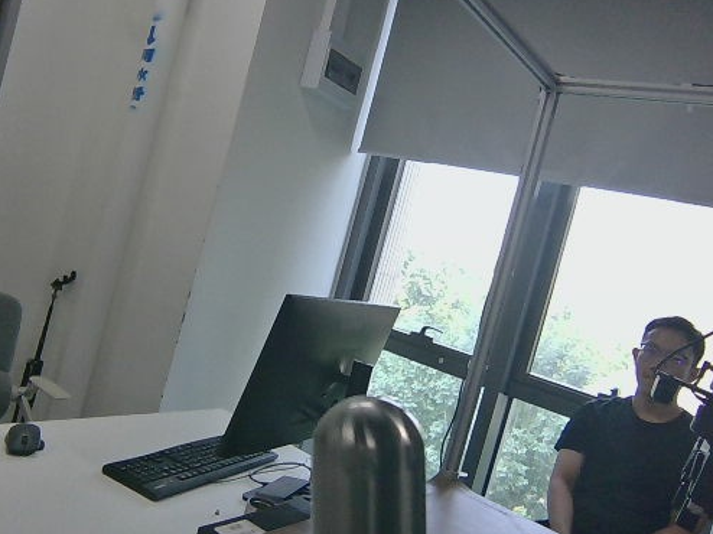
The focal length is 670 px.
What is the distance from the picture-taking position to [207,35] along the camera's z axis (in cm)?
257.4

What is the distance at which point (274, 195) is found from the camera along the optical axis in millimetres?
2780

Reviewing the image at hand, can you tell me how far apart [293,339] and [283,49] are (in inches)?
67.25

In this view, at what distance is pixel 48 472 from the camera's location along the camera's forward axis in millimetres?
1234

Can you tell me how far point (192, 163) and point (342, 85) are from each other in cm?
75.5

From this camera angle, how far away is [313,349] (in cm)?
129.8

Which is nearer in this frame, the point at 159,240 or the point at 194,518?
the point at 194,518

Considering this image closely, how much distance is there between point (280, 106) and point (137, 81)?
0.562 meters

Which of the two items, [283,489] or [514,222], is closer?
[283,489]

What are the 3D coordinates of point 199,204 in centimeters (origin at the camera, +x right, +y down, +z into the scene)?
(-59.6, -23.9, 252.5)

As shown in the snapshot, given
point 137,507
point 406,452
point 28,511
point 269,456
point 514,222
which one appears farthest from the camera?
point 269,456

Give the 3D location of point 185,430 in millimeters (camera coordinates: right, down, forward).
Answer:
(-431, 413, 1676)

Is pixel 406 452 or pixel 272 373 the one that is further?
pixel 272 373

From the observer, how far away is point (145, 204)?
2.666m

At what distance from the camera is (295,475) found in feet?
5.168

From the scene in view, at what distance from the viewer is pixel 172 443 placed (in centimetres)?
156.3

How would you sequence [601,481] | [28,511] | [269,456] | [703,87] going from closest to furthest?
1. [28,511]
2. [703,87]
3. [269,456]
4. [601,481]

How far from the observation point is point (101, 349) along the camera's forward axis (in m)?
2.719

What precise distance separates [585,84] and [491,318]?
541 millimetres

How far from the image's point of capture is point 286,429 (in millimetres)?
1333

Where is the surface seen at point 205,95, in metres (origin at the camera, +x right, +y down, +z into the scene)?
(-0.580, -0.659, 2.552)

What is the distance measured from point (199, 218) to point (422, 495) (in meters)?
2.468

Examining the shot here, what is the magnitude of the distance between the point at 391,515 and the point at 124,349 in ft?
8.881
